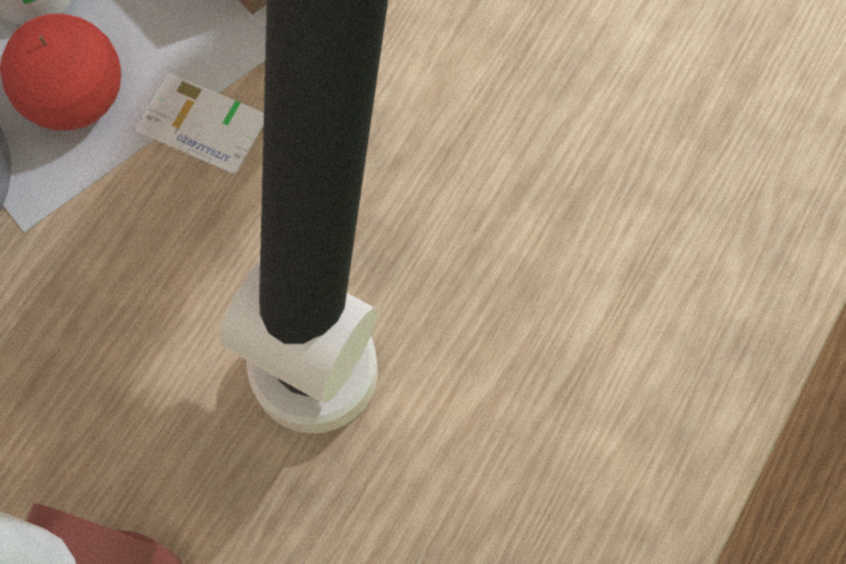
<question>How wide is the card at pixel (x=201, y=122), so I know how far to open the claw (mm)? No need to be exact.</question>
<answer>53 mm.</answer>
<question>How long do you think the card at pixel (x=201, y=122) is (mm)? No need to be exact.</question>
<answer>84 mm.</answer>
